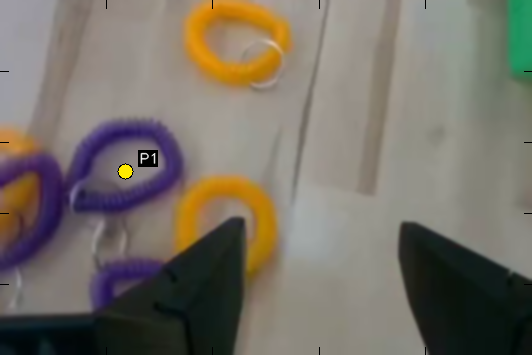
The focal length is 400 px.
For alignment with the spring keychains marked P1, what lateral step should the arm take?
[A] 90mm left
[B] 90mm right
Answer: [A] 90mm left
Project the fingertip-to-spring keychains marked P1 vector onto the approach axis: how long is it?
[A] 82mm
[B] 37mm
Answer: [A] 82mm
